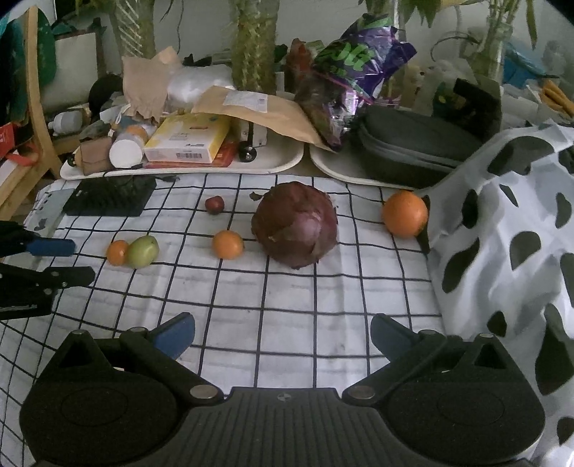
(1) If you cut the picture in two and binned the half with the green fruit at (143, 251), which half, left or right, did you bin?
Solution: left
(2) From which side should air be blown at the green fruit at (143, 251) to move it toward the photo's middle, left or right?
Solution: left
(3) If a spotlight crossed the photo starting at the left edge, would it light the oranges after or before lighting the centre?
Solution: before
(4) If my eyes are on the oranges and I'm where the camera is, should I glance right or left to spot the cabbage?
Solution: right
